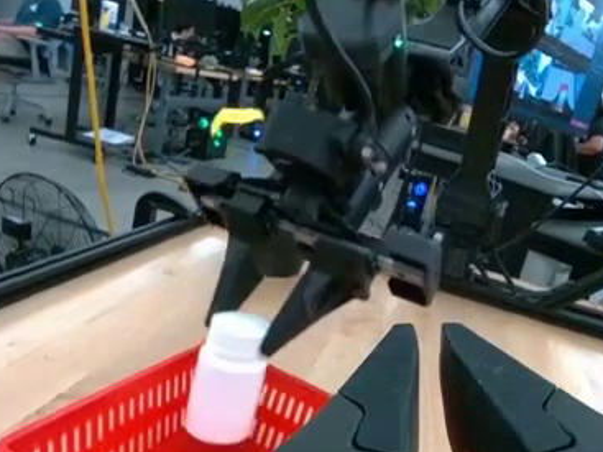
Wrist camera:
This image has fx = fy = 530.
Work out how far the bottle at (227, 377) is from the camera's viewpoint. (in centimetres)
Roughly 30.7 cm.
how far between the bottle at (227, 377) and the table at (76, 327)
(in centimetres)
Roughly 21.9 cm.
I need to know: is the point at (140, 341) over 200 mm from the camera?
Yep.
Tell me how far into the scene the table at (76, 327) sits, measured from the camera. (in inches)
Roughly 18.5 in.
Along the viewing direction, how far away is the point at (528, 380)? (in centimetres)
Roughly 7.3 cm.
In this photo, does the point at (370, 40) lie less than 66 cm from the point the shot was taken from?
Yep.
